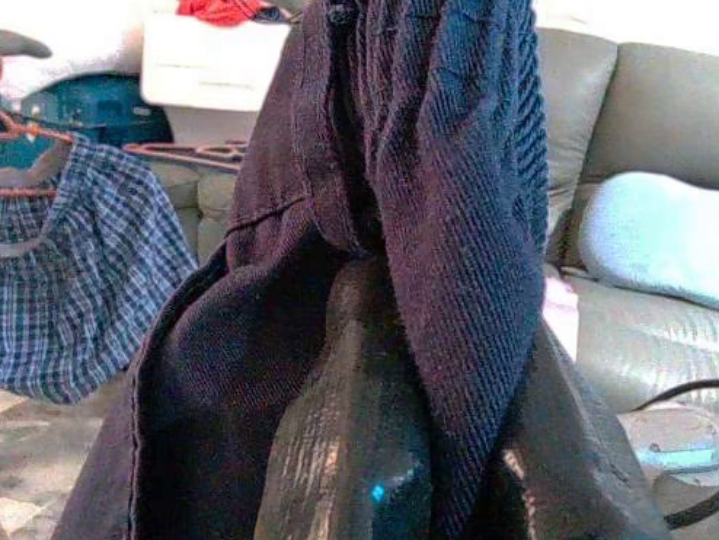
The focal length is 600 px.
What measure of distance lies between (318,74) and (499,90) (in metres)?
0.032

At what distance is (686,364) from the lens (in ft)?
3.190

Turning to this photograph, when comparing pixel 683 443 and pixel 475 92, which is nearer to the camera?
pixel 475 92

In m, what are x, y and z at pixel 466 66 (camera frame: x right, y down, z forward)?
(0.012, -0.024, 0.067)

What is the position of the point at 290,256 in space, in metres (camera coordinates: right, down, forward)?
(-0.012, -0.002, 0.100)

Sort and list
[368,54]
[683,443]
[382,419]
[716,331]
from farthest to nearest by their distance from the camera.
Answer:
[716,331], [683,443], [368,54], [382,419]

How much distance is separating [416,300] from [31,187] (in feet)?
2.686

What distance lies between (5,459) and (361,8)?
127.6 cm

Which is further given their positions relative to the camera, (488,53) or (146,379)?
(146,379)

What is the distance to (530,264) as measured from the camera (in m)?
0.061

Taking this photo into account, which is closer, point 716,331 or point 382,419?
point 382,419

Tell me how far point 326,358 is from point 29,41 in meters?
0.835

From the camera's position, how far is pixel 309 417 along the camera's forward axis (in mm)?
58

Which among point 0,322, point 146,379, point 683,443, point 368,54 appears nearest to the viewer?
point 368,54

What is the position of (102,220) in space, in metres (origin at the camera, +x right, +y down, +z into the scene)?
(-0.343, -0.066, 0.797)

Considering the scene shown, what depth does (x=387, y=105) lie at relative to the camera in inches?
2.90

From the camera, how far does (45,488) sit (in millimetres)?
1068

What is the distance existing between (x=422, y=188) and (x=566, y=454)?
0.030 metres

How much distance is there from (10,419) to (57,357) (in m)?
0.528

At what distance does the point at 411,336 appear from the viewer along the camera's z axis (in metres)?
0.060

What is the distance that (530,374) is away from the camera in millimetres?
60

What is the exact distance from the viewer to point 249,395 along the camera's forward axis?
0.101 meters

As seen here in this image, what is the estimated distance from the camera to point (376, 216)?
3.21 inches
